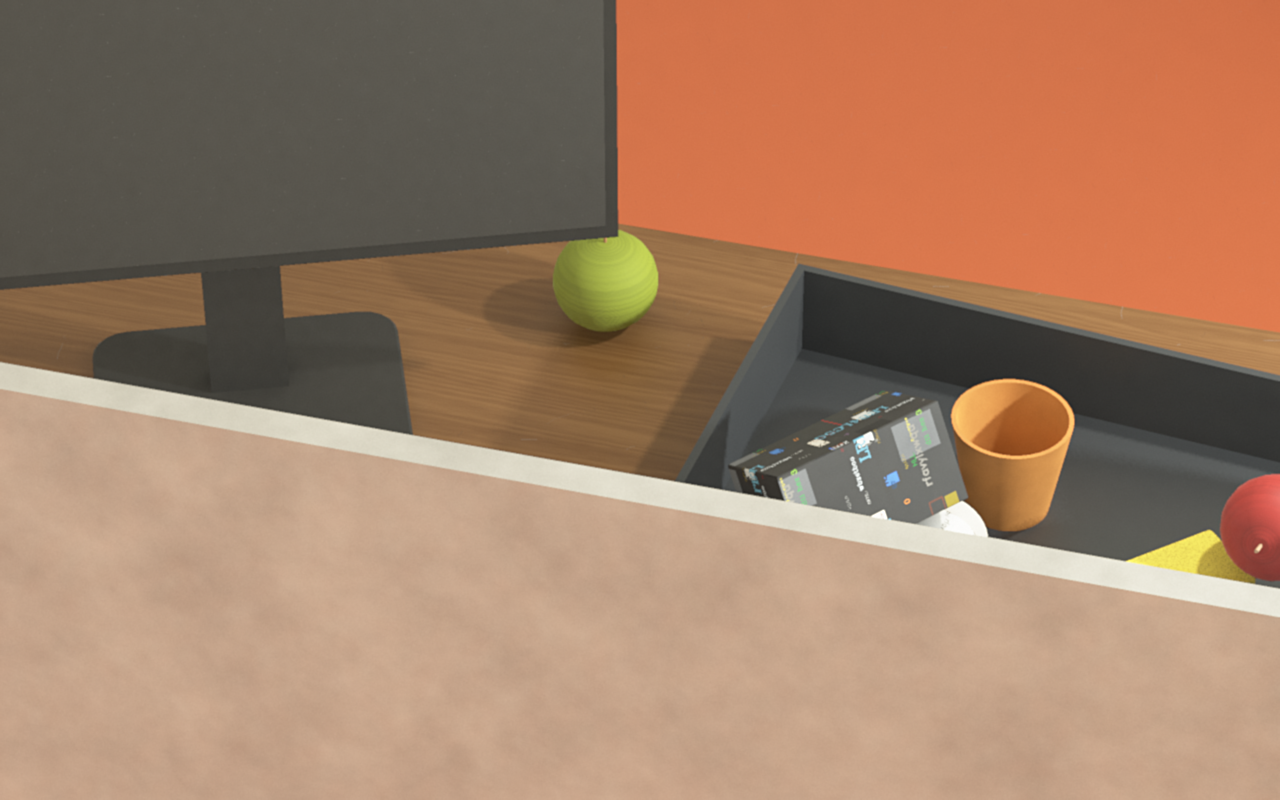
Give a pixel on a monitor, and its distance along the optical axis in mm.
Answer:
(293, 167), 2850 mm

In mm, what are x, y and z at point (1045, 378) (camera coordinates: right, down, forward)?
(286, -15, 2960)

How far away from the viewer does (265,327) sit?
9.673 feet

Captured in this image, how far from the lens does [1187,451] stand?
293.9 centimetres

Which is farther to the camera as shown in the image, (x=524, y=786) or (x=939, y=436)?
(x=939, y=436)

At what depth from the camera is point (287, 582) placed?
2.21m

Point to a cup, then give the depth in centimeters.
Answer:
(1011,450), 290.6 centimeters

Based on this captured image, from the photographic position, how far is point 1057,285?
4324 millimetres

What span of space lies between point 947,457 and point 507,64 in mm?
396

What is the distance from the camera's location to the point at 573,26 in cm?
280.6

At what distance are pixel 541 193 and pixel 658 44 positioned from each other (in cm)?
177.9

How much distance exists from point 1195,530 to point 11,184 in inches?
33.01

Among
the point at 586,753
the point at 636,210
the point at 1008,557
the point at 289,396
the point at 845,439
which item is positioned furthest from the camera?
the point at 636,210

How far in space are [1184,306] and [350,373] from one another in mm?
1510

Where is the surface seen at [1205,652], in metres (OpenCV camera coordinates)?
(0.278, 0.124, 2.066)

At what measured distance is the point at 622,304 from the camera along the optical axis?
3006mm

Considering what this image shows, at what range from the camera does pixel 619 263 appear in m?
3.00

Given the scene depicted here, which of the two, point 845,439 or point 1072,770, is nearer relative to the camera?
point 1072,770

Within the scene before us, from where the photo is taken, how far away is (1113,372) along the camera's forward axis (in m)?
2.93
